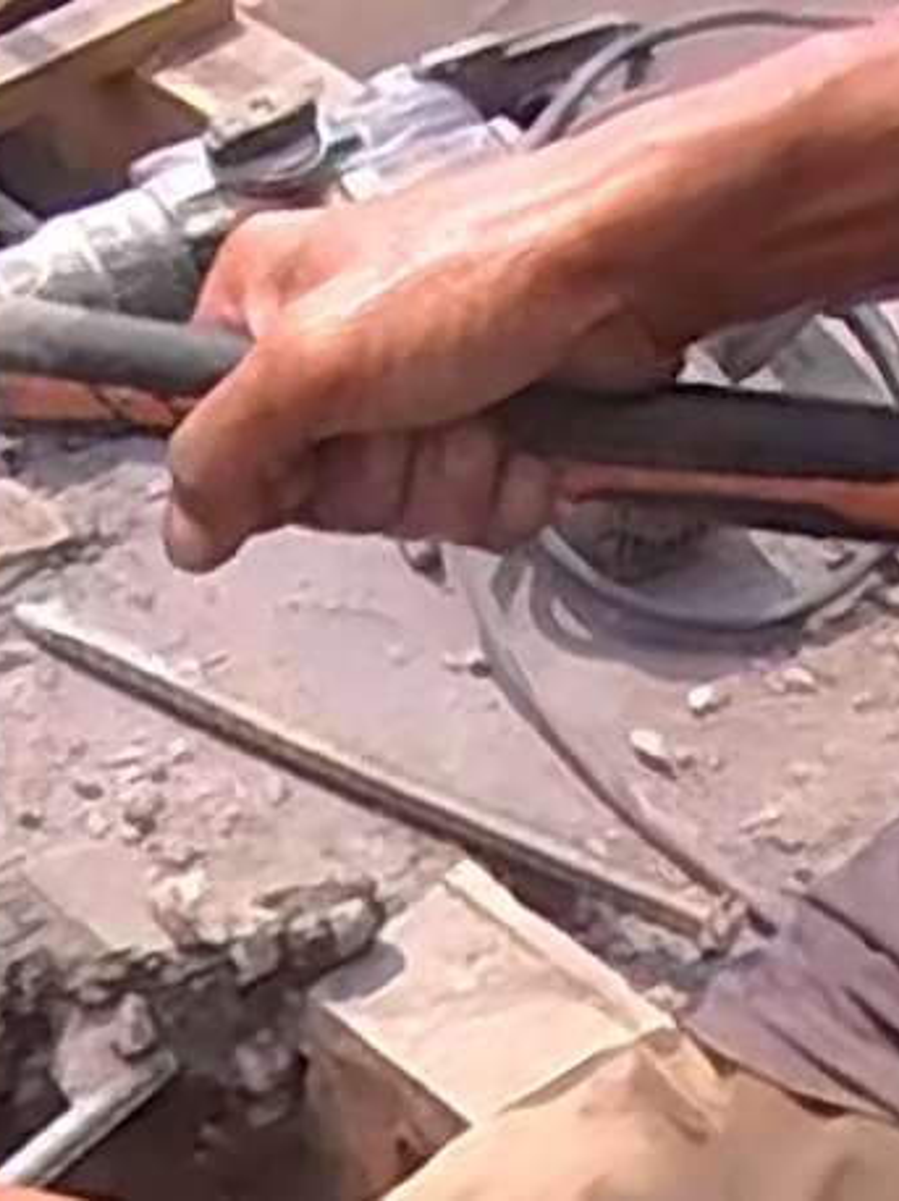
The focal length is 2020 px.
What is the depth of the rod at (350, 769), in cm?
66.5
